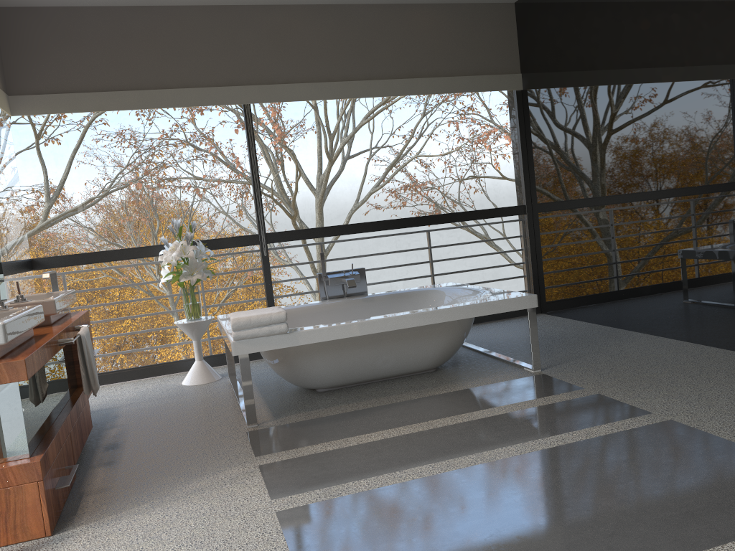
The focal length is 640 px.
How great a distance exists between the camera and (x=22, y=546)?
2433mm

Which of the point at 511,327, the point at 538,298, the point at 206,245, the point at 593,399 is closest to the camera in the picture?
the point at 593,399

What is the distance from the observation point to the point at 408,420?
343 cm

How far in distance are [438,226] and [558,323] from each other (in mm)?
2442

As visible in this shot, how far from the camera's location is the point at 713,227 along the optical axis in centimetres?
415

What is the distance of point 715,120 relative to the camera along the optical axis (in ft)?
13.2

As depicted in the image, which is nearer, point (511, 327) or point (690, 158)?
point (690, 158)

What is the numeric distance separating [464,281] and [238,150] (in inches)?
122

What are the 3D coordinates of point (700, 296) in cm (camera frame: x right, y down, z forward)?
(226, 19, 433)

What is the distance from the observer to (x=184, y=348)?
35819 millimetres

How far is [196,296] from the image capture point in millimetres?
4858

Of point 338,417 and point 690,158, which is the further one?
point 690,158

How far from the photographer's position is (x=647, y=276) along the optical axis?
4.80 meters

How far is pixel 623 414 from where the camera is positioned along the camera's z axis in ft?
10.4

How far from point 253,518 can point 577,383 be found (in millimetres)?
2162

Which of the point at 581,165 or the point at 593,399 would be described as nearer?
the point at 593,399

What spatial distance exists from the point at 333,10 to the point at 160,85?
1.63 meters

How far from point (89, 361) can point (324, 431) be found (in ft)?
4.24

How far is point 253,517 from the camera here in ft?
8.08

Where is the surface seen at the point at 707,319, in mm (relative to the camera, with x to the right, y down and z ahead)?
(2292, 341, 4293)

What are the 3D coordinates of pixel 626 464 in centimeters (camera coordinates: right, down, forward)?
(105, 79, 258)

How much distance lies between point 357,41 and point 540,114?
5.90ft

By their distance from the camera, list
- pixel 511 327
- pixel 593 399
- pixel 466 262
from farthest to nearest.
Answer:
pixel 466 262, pixel 511 327, pixel 593 399
